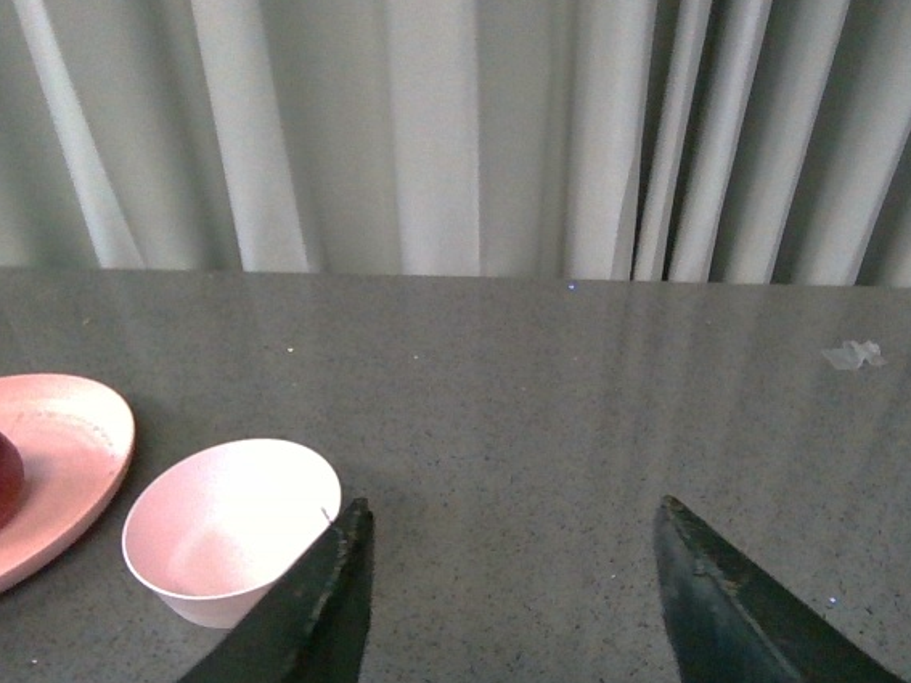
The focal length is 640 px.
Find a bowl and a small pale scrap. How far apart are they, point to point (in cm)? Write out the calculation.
Bowl: at (227, 519), depth ≈ 41.2 cm
Small pale scrap: at (852, 355), depth ≈ 59.1 cm
Offset across the image ≈ 52.6 cm
Depth offset = 59.1 - 41.2 = 17.9 cm
Straight-line distance = √(offset across the image² + depth offset²) = √(52.6² + 17.9²) = 55.6 cm
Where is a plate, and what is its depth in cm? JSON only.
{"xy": [69, 428], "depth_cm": 49.8}
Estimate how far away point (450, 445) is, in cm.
48.3
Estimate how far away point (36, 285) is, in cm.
73.8
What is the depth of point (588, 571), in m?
0.383
